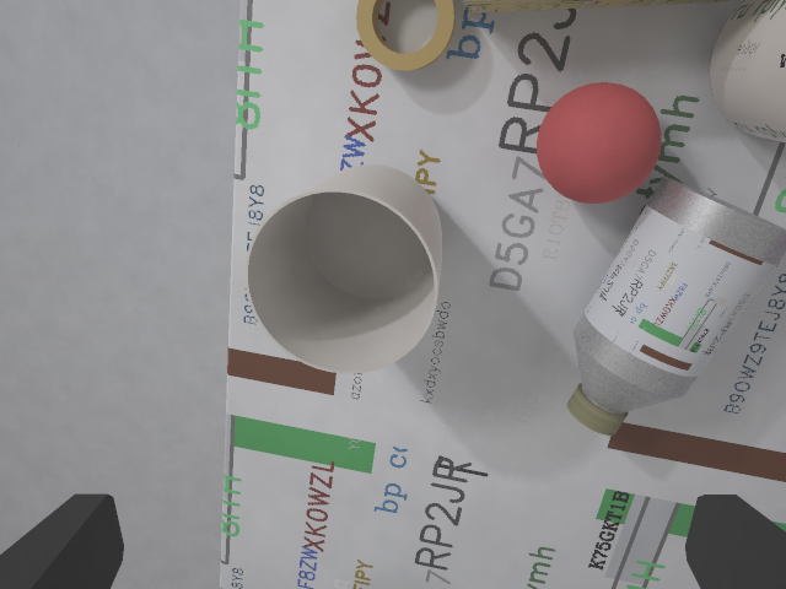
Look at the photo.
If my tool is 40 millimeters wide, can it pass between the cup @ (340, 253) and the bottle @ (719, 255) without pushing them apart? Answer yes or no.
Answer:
yes
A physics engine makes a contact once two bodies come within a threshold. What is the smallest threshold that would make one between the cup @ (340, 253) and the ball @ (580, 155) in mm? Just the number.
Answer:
57
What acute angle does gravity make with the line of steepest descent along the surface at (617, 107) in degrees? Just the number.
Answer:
49
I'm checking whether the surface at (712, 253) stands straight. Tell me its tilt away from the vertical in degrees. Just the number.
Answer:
75
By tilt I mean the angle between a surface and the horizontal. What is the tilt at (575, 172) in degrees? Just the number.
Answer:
36
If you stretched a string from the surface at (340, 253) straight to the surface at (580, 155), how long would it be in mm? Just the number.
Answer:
146
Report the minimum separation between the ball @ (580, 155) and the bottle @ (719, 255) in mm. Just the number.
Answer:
8
